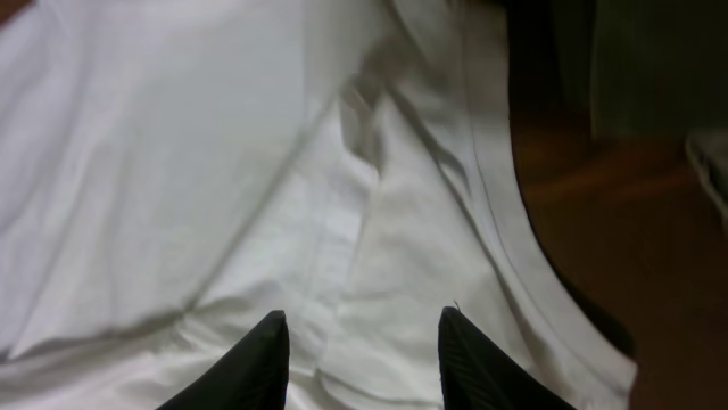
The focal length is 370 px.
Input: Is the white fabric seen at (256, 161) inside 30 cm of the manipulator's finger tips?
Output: Yes
